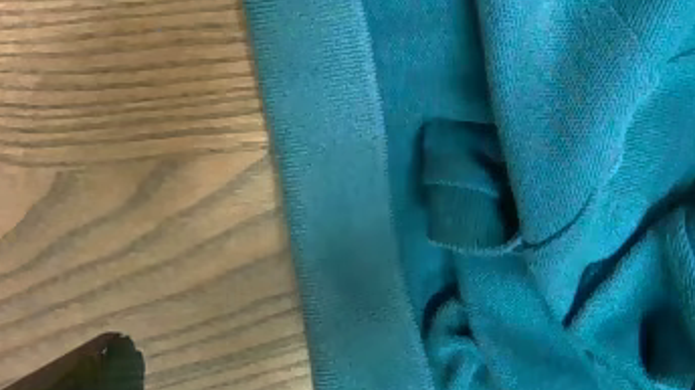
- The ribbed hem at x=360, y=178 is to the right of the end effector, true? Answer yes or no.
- no
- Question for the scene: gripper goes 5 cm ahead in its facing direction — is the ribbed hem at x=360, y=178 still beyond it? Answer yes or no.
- yes
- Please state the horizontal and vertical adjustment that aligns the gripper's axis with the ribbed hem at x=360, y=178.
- left: 1.9 cm / down: 2.8 cm
